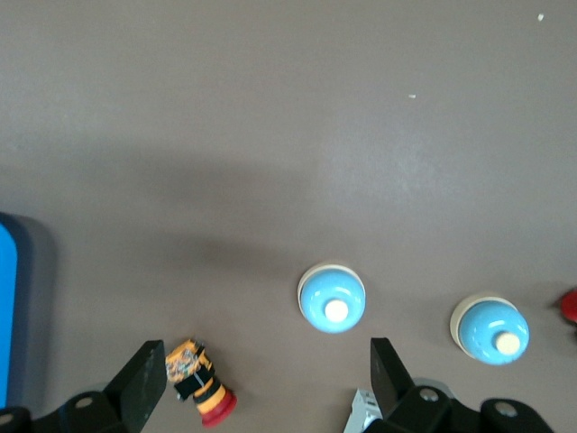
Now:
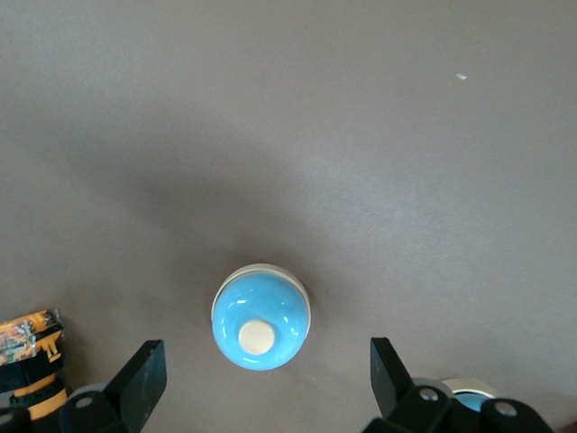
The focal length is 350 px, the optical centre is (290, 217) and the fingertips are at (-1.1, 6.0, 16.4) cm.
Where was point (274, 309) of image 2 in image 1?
[340, 290]
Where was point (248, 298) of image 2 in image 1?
[321, 289]
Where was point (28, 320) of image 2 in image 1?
[186, 348]
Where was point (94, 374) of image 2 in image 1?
[234, 370]
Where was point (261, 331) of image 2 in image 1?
[338, 306]
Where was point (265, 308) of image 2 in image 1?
[334, 291]
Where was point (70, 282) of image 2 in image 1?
[199, 316]
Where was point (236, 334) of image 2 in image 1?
[323, 313]
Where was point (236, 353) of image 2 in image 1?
[326, 324]
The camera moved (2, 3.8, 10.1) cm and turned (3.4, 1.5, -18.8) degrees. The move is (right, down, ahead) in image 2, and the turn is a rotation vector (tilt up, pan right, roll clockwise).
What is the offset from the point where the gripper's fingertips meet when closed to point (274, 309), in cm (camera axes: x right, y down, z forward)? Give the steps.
In image 1: (340, 290)
Lens distortion: small
Corrected for the turn = (340, 290) rotated by (-3.4, -1.5, 18.8) degrees = (302, 322)
Disparity in x = 302 − 274 = 28 px
Pixels from centre = 302 − 290 = 12 px
Depth = (focal length × move right − pixels from centre × move ahead) ÷ disparity = (350 × 2 − 12 × 10.1) ÷ 28 = (700 − 121.2) ÷ 28 = 578.8 ÷ 28 = 20.7 cm
Right of the camera = (x − centre x) × depth ÷ focal length = (274 − 290) × 20.7 ÷ 350 = -0.9 cm
Down from the camera = (y − centre y) × depth ÷ focal length = (309 − 217) × 20.7 ÷ 350 = 5.4 cm
Offset = (right, down, depth) − fingertips = (-0.9, 5.4, 20.7) − (-1.1, 6.0, 16.4) = (0.2, -0.6, 4.3) cm
Would closing now pinch that exact spot? no
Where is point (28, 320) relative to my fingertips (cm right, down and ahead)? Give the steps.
In image 1: (186, 348)
Lens distortion: small
Corrected for the turn = (186, 348) rotated by (-3.4, -1.5, 18.8) degrees = (132, 330)
Disparity in x = 132 − 28 = 104 px
Pixels from centre = 132 − 290 = -158 px
Depth = (focal length × move right − pixels from centre × move ahead) ÷ disparity = (350 × 2 − (-158) × 10.1) ÷ 104 = (700 − (-1595.8)) ÷ 104 = 2295.8 ÷ 104 = 22.1 cm
Right of the camera ≈ -16.8 cm
Down from the camera ≈ 6.6 cm
Offset = (right, down, depth) − fingertips = (-16.8, 6.6, 22.1) − (-1.1, 6.0, 16.4) = (-15.7, 0.6, 5.7) cm
Would closing now pinch that exact spot? no
